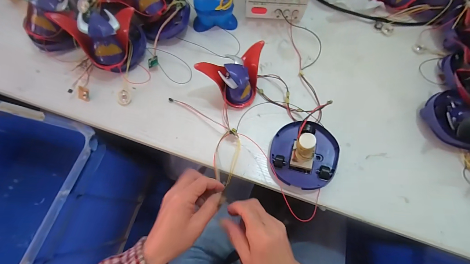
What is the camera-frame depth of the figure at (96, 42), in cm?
38.6
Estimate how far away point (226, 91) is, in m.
0.334
